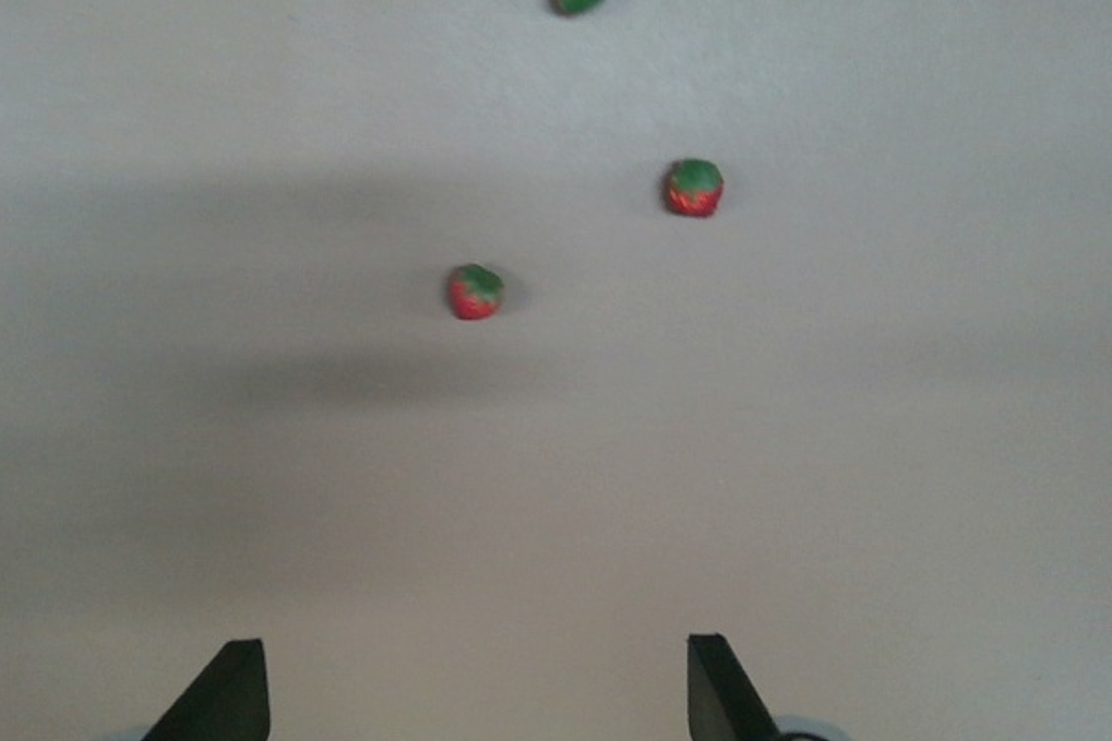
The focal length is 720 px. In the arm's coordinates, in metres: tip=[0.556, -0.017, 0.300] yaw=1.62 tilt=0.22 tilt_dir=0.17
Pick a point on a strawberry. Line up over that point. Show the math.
Strawberry: at (473, 287)
Where the gripper would land: (490, 321)
Gap right in the picture ≈ -0.009 m
Gap up in the picture ≈ 0.027 m
Picture right, in the arm's axes = (cos(yaw), sin(yaw)) = (cos(1.62), sin(1.62)) = (-0.049, 0.999)
Picture up, in the arm's axes = (-sin(yaw), cos(yaw)) = (-0.999, -0.049)
Move = gap right × picture right + gap up × picture up = -0.009 × (-0.049, 0.999) + 0.027 × (-0.999, -0.049) = (-0.027, -0.010) m
Goal = tip + move = (0.556, -0.017) + (-0.027, -0.010) = (0.529, -0.027) m
Distance to move = √((-0.027)² + (-0.010)²) = 0.029 m
Lined up to begin with (within 0.02 m)? 0.029 ≥ 0.02, so no
